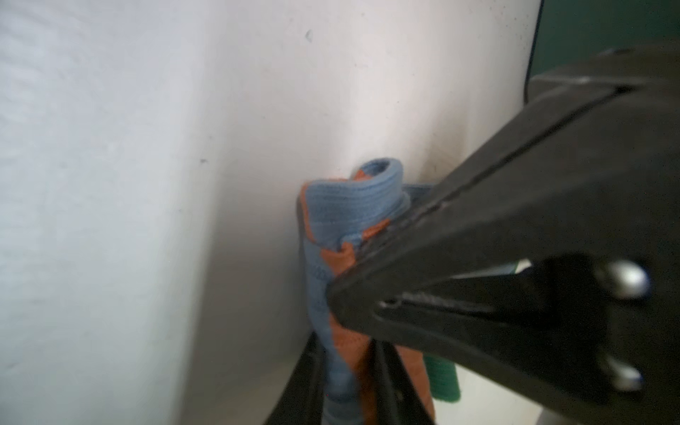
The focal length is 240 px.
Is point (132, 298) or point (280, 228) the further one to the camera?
point (280, 228)

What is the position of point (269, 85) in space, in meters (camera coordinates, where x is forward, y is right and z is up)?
(0.075, -0.024, 0.036)

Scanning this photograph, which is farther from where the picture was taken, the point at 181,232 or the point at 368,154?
the point at 368,154

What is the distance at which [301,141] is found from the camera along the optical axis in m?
0.084

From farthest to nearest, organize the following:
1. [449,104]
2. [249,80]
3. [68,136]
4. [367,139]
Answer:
[449,104]
[367,139]
[249,80]
[68,136]

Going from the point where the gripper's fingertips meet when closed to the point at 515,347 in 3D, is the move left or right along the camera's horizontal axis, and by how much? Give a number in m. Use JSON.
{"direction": "right", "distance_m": 0.042}

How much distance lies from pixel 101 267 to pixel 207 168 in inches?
1.28

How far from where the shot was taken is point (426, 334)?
0.064 meters

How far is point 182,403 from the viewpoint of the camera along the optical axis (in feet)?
0.241

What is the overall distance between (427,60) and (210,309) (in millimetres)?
136

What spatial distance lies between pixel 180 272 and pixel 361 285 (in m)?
0.051

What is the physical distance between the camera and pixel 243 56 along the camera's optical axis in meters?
0.069

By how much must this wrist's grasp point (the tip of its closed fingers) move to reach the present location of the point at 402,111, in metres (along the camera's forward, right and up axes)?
(0.018, 0.027, 0.093)

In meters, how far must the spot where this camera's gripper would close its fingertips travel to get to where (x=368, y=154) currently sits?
0.073

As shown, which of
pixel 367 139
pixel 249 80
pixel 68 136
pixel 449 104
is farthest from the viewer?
pixel 449 104

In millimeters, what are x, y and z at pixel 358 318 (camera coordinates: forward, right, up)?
(72, 3, -32)

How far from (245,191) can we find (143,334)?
0.147 ft

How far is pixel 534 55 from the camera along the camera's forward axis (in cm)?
19.4

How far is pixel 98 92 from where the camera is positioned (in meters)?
0.053

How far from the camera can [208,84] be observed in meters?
0.065

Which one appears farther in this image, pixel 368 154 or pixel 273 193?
pixel 368 154

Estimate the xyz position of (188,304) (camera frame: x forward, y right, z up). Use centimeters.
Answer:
(7.0, -4.7, -2.7)

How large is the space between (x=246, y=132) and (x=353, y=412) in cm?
9.6

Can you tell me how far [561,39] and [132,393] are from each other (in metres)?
0.299

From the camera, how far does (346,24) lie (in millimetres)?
88

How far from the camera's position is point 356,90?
0.095 meters

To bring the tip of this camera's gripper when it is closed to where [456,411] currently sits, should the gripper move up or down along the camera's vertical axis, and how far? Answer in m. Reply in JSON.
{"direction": "down", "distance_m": 0.115}
